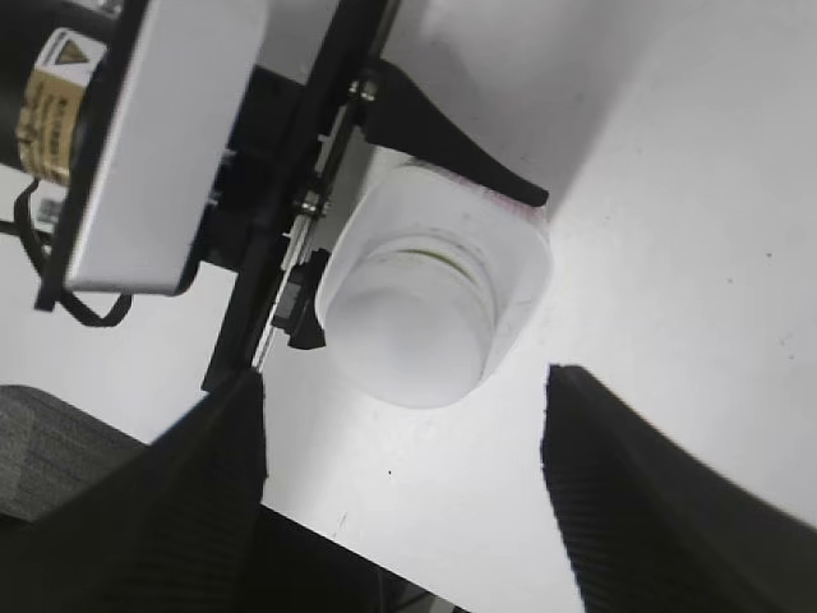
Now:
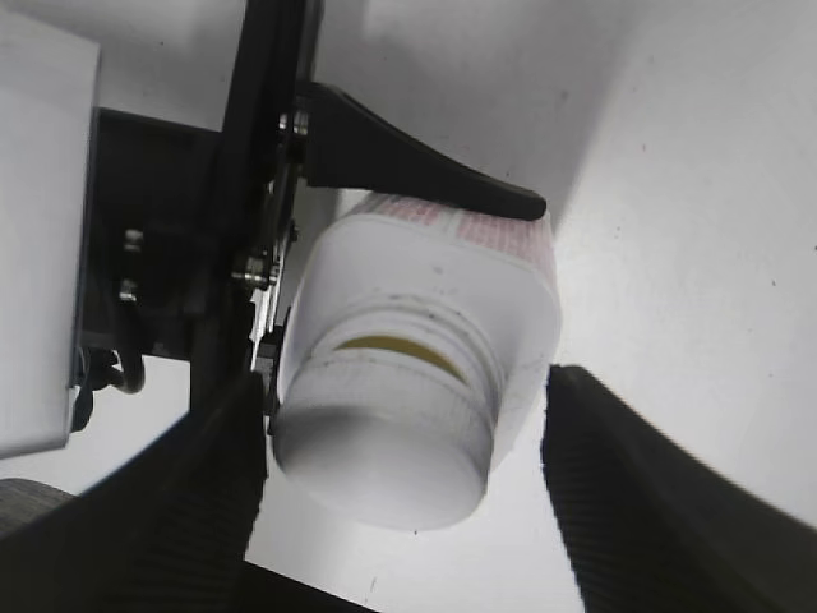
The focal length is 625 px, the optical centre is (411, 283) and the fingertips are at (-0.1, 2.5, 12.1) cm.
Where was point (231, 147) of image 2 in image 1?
[310, 99]
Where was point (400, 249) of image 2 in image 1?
[441, 194]
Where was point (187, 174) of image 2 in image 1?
[274, 113]
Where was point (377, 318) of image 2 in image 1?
[420, 240]
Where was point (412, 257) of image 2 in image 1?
[450, 201]
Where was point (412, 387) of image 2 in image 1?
[447, 282]
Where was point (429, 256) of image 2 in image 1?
[461, 205]
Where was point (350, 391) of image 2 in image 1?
[398, 279]
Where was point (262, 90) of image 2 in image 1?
[343, 58]
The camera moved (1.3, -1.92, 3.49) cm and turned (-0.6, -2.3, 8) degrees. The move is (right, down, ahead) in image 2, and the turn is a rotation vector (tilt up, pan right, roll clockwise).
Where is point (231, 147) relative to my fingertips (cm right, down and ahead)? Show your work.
Same point in image 1: (310, 99)
Lens distortion: small
Without the rotation = (310, 99) rotated by (0.6, 2.3, -8) degrees = (310, 107)
Parallax in x = 310 - 231 = 79 px
Pixels from centre = 310 - 411 = -101 px
Depth = (focal length * move right - pixels from centre * move ahead) / parallax = (625 * 1.3 - (-101) * 3.49) / 79 = (812.5 - (-352.49)) / 79 = 1164.99 / 79 = 14.7 cm
Right of the camera = (x - centre x) * depth / focal length = (231 - 411) * 14.7 / 625 = -4.2 cm
Down from the camera = (y - centre y) * depth / focal length = (147 - 283) * 14.7 / 625 = -3.2 cm
From the fingertips = (right, down, depth) - fingertips = (-4.2, -3.2, 14.7) - (-0.1, 2.5, 12.1) = (-4.1, -5.7, 2.6) cm
Between the fingers? no
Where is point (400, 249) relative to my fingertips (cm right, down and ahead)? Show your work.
Same point in image 1: (441, 194)
Lens distortion: small
Without the rotation = (441, 194) rotated by (0.6, 2.3, -8) degrees = (453, 182)
Parallax in y = 182 - 249 = -67 px
Pixels from centre = 182 - 283 = -101 px
Depth = (focal length * move down - pixels from centre * move ahead) / parallax = (625 * (-1.92) - (-101) * 3.49) / (-67) = (-1200 - (-352.49)) / (-67) = -847.51 / (-67) = 12.6 cm
Right of the camera = (x - centre x) * depth / focal length = (400 - 411) * 12.6 / 625 = -0.2 cm
Down from the camera = (y - centre y) * depth / focal length = (249 - 283) * 12.6 / 625 = -0.7 cm
From the fingertips = (right, down, depth) - fingertips = (-0.2, -0.7, 12.6) - (-0.1, 2.5, 12.1) = (-0.1, -3.2, 0.5) cm
Between the fingers? no
